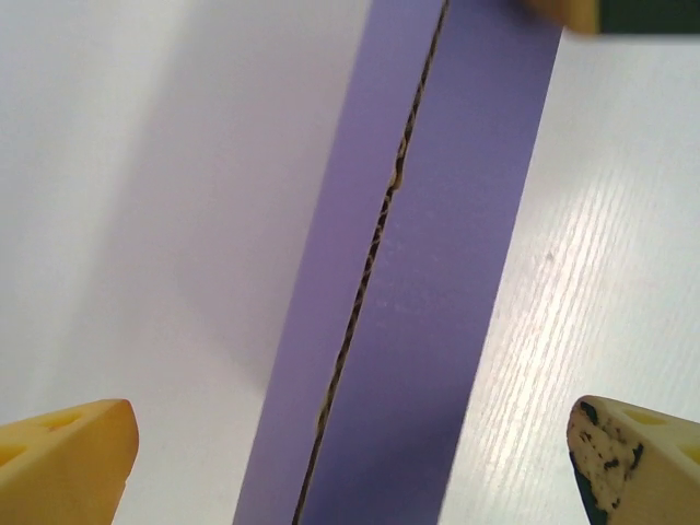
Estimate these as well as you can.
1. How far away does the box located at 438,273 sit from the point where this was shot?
9.6 centimeters
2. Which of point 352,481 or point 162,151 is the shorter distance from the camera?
Point 352,481
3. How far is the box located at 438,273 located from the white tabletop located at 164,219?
15.6 centimeters
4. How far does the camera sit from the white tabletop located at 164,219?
20.7 centimeters
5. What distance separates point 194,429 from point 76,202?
12.4 centimeters
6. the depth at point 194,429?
20.7 centimeters
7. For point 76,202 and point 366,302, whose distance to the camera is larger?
Point 76,202
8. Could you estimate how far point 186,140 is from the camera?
20.7 centimeters
